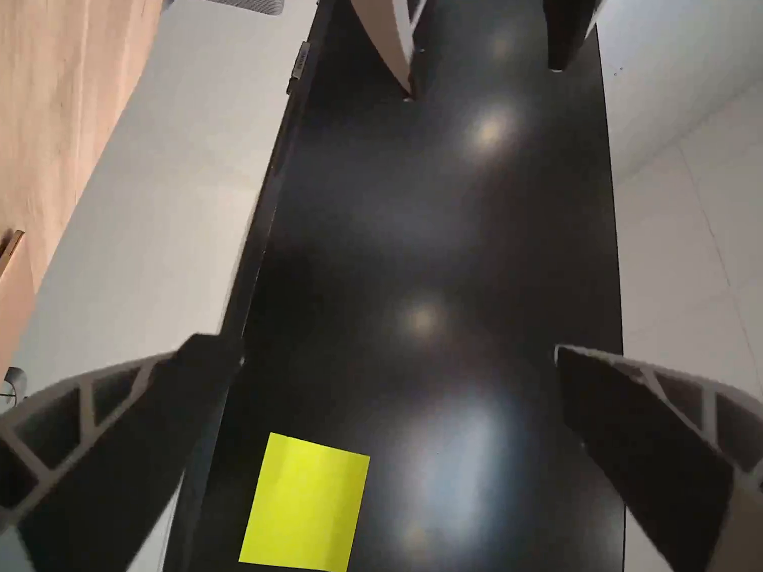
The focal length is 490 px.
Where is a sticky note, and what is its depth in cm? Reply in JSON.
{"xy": [302, 522], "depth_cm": 29.1}
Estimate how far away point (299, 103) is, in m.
0.415
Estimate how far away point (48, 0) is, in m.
0.350
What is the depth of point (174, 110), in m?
2.619
